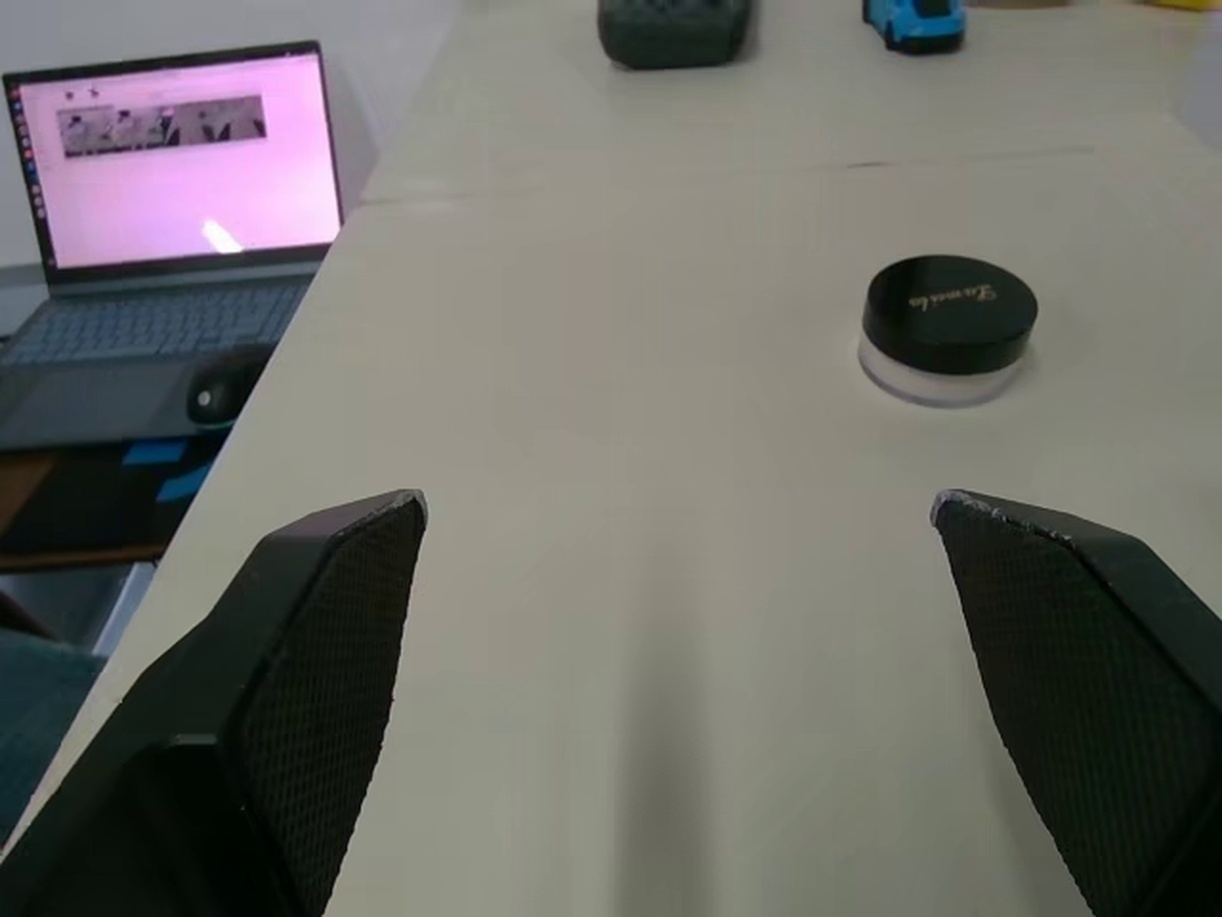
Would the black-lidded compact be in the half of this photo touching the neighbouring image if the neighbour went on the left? No.
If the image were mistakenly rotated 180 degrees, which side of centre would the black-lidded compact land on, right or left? Left.
